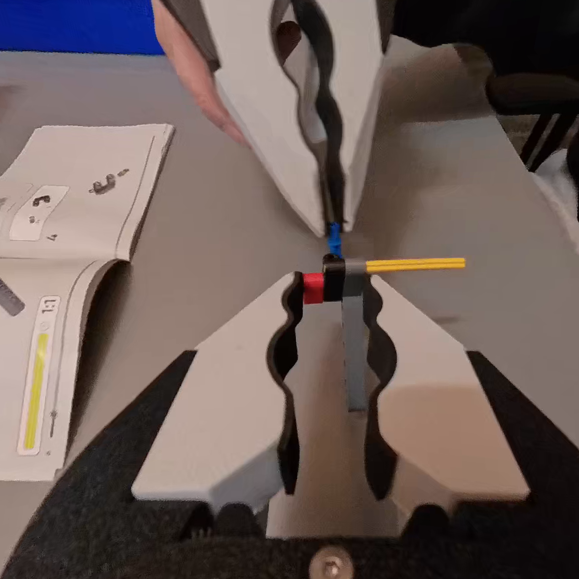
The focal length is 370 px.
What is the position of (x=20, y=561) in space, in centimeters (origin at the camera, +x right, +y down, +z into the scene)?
(-3.9, 4.0, 5.7)

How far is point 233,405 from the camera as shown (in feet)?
0.264

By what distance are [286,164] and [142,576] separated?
0.122 m

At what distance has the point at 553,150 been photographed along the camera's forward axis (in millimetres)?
676

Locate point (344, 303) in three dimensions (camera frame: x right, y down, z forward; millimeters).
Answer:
(23, 6, 145)

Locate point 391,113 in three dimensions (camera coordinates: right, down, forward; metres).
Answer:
(0.091, -0.150, 0.319)

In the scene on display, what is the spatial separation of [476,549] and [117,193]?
0.296m

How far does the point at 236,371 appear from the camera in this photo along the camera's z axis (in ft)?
0.296

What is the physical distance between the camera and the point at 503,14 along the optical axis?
9.04 inches

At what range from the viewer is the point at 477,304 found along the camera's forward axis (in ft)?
0.683

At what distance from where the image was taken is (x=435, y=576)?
0.044m

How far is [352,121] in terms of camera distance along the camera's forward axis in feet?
0.449

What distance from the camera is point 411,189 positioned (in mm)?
266

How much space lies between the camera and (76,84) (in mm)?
370
